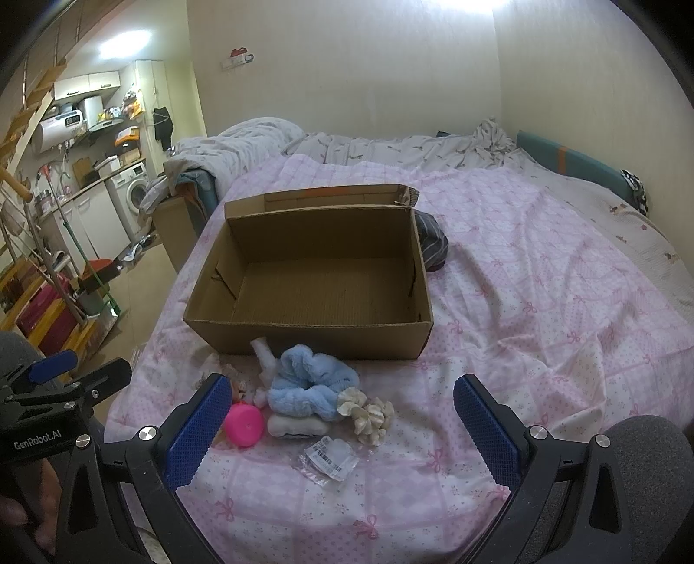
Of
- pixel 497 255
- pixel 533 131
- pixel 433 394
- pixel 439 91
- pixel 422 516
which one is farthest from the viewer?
pixel 439 91

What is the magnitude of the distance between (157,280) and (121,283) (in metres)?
0.492

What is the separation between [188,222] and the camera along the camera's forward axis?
851 mm

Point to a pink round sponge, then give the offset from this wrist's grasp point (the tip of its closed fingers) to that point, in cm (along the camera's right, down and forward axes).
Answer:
(244, 425), offset (-10.5, 9.2, 11.1)

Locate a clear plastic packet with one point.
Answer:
(332,458)

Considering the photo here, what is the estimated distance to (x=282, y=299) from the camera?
0.402 meters

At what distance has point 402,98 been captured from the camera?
1.311 m

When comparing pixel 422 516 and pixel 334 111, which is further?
pixel 334 111

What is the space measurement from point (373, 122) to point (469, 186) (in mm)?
1064

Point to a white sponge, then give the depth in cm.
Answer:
[295,427], 23.3 cm

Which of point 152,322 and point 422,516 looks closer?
point 422,516

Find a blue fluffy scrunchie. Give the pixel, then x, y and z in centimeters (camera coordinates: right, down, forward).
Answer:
(310, 386), at (-3.5, 8.7, 25.9)

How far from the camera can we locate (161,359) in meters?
0.334

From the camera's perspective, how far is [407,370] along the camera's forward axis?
297 mm

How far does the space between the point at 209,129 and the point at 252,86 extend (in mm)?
446

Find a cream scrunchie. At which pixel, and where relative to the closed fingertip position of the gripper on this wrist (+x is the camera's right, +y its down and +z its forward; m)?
(367, 414), offset (0.019, 0.069, 0.102)

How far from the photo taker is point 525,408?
0.219 meters

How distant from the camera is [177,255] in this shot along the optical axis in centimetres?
98.4

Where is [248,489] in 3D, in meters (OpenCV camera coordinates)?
(-0.091, 0.177, 0.193)

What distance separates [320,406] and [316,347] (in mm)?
77

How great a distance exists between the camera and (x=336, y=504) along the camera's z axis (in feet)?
0.605

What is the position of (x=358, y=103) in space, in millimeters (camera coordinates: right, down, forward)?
(89, -1255, 1358)
